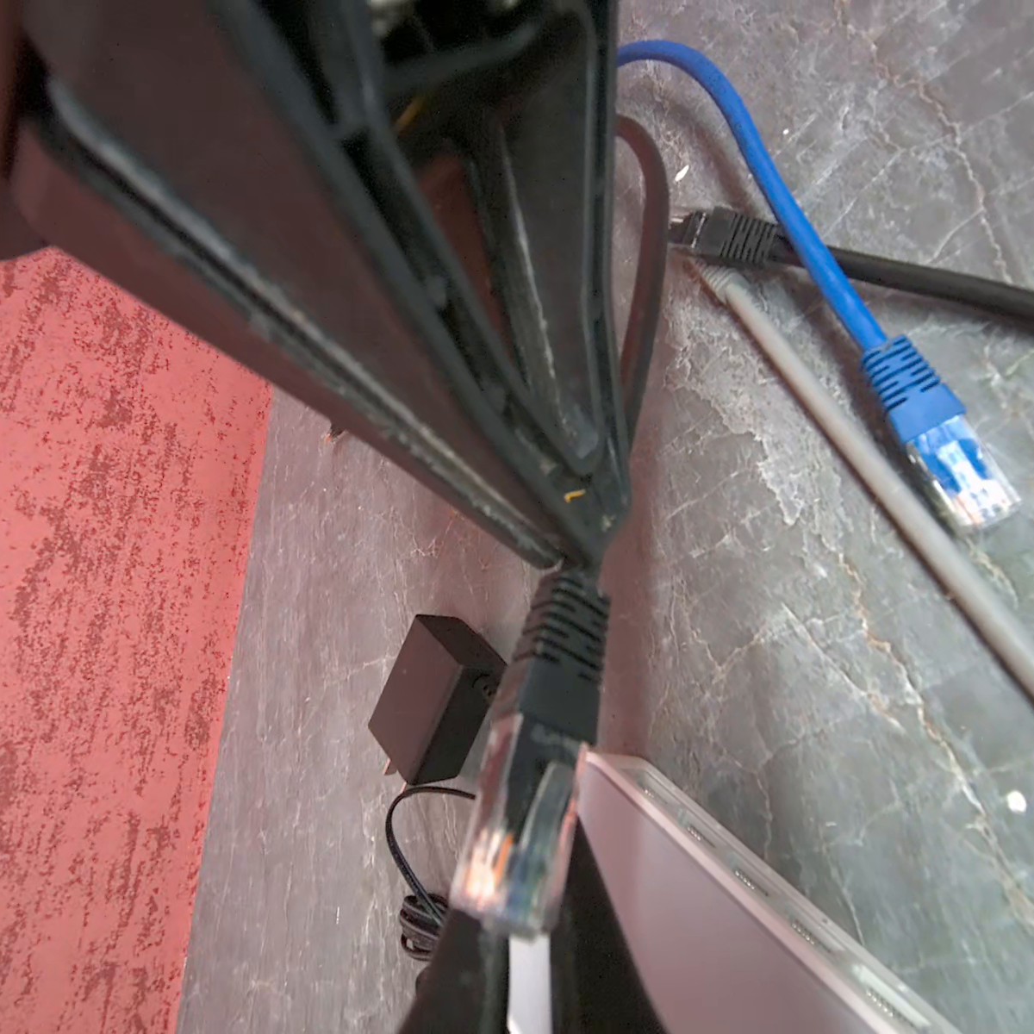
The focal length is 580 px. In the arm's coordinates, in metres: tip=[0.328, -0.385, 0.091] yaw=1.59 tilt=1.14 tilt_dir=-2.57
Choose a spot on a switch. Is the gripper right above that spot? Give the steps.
Switch: pixel (695, 913)
Going straight down, the gripper lands at: (767, 826)
Offset right in the picture ≈ -0.008 m
Offset up in the picture ≈ -0.016 m
Picture right, in the arm's axes = (cos(yaw), sin(yaw)) = (cos(1.59), sin(1.59)) = (-0.019, 1.000)
Picture up, in the arm's axes = (-sin(yaw), cos(yaw)) = (-1.000, -0.019)
Move = offset right × picture right + offset up × picture up = -0.008 × (-0.019, 1.000) + (-0.016) × (-1.000, -0.019) = (0.016, -0.008) m
Target = tip + move = (0.328, -0.385) + (0.016, -0.008) = (0.344, -0.393) m
Distance to move = √(0.016² + (-0.008)²) = 0.018 m
Lined up (within 0.02 m)? 0.018 < 0.02, so yes
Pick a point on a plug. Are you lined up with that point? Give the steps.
Plug: pixel (521, 843)
Going straight down, the gripper lands at: (767, 826)
Offset right in the picture ≈ 0.010 m (as if seen from straight overhead; perspective puts the point's pixel left of the landing spot)
Offset up in the picture ≈ 0.002 m
Picture right, in the arm's axes = (cos(yaw), sin(yaw)) = (cos(1.59), sin(1.59)) = (-0.019, 1.000)
Picture up, in the arm's axes = (-sin(yaw), cos(yaw)) = (-1.000, -0.019)
Move = offset right × picture right + offset up × picture up = 0.010 × (-0.019, 1.000) + 0.002 × (-1.000, -0.019) = (-0.002, 0.010) m
Target = tip + move = (0.328, -0.385) + (-0.002, 0.010) = (0.326, -0.375) m
Distance to move = √((-0.002)² + 0.010²) = 0.010 m
Lined up (within 0.02 m)? 0.010 < 0.02, so yes
